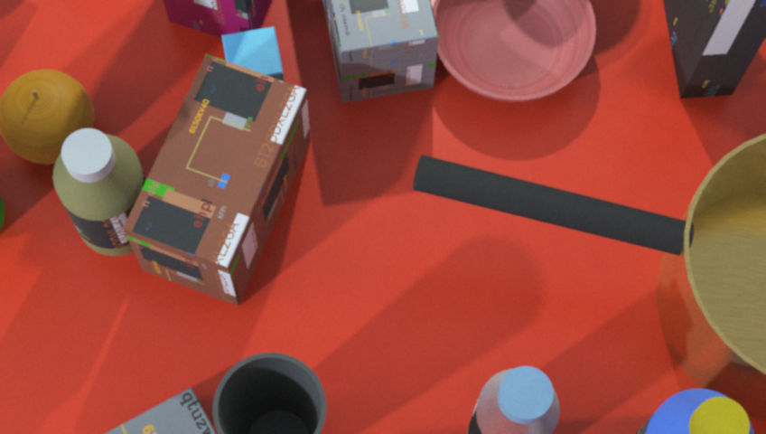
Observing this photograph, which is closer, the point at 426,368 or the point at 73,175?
the point at 73,175

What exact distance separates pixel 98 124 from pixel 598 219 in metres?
0.357

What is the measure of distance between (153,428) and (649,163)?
381 millimetres

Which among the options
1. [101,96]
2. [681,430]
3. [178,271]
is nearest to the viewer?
[681,430]

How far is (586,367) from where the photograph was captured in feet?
2.995

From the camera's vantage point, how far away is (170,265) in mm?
891

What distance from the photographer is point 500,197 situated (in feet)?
2.725

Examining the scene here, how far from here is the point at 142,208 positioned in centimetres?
85.7

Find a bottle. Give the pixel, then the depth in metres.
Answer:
(98, 187), 0.847 metres

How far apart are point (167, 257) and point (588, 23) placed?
33.4cm

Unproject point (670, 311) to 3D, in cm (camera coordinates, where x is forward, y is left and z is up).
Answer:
(89.2, -18.4, -6.0)

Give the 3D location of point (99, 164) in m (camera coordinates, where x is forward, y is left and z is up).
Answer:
(0.832, 0.169, 0.032)

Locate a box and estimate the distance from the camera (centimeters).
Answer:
(220, 179), 86.4 centimeters

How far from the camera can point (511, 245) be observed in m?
0.941

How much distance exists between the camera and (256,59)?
946 mm

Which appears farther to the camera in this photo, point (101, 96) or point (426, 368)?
point (101, 96)

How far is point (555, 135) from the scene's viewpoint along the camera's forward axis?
3.183 feet

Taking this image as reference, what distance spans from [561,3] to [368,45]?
166mm

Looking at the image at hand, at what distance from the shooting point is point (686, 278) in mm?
840
